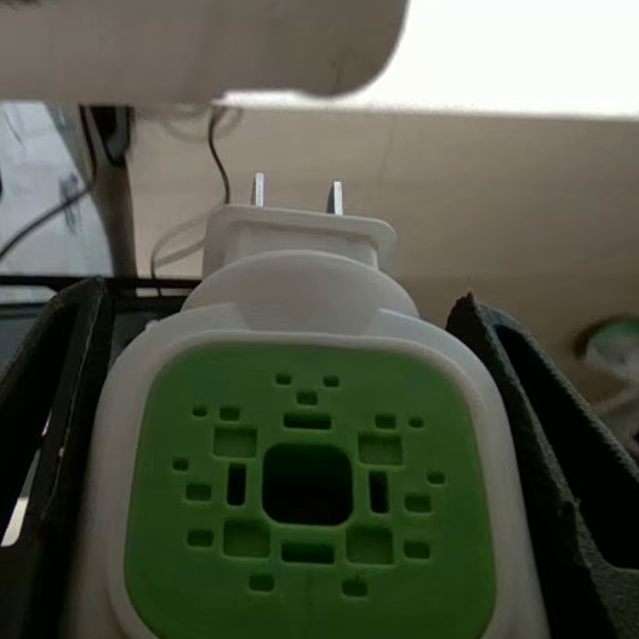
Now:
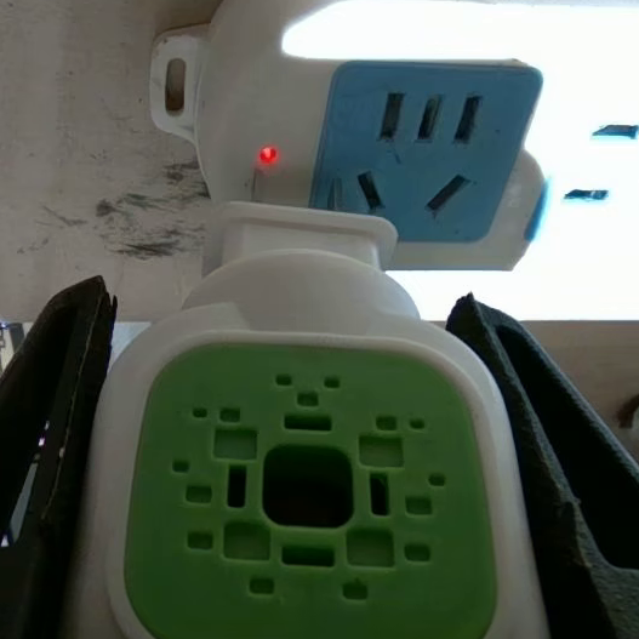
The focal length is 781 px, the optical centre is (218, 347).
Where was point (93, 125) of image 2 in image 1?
out of view
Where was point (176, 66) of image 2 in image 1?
out of view
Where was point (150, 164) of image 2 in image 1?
out of view
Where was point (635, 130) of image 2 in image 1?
out of view
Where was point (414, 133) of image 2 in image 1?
out of view
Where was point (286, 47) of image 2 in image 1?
out of view
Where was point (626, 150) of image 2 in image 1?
out of view
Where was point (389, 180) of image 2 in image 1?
out of view
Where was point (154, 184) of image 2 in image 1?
out of view
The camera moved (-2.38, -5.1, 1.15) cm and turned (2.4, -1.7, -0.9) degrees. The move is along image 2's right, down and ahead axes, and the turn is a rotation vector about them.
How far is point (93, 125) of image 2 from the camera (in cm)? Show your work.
Match in image 1: out of view, so can't triangulate
Depth ≈ 14.3 cm
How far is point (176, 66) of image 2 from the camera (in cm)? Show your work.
Match in image 1: out of view, so can't triangulate
Depth ≈ 13.1 cm
